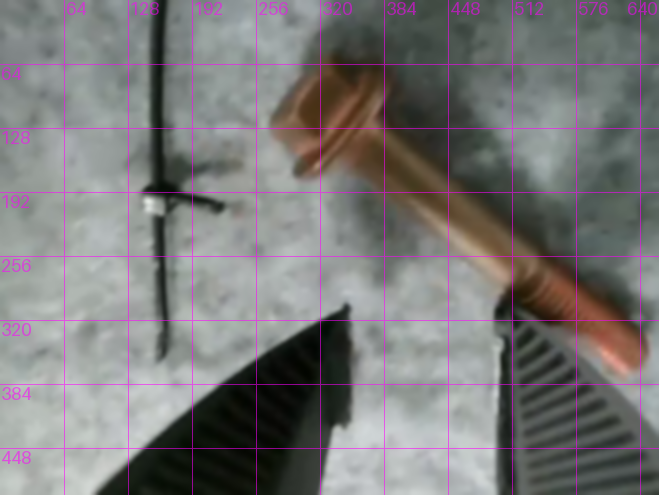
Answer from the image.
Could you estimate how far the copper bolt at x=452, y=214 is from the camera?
About 112 mm.
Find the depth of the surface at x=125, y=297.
About 138 mm.
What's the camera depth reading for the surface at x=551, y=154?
About 108 mm.
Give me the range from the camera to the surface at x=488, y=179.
About 112 mm.
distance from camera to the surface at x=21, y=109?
About 124 mm.
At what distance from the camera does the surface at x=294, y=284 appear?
About 129 mm.
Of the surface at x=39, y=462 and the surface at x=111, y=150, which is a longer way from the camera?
The surface at x=39, y=462.
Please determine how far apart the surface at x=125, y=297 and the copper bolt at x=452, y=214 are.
About 64 mm.
